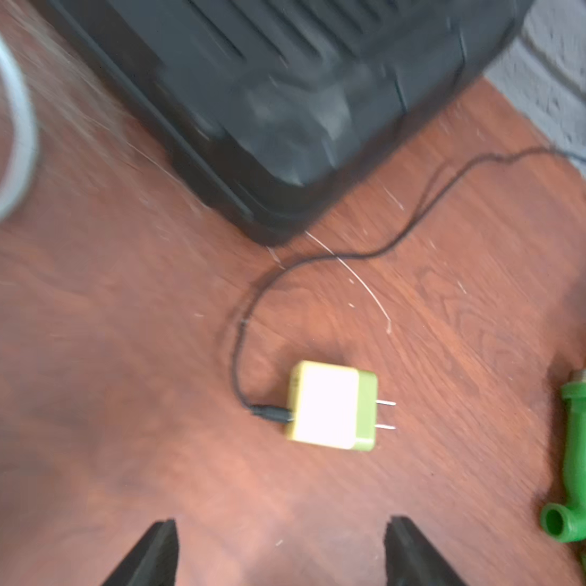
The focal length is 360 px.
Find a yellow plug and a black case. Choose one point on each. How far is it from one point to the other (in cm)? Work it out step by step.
Yellow plug: pixel (334, 405), depth ≈ 20.1 cm
Black case: pixel (306, 111), depth ≈ 16.7 cm
Offset in the image plane ≈ 13.8 cm
Depth offset = 20.1 − 16.7 = 3.4 cm
Distance = √(offset in the image plane² + depth offset²) = √(13.8² + 3.4²) = 14.2 cm
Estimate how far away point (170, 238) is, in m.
0.21
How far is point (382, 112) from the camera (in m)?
0.18
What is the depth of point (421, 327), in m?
0.24
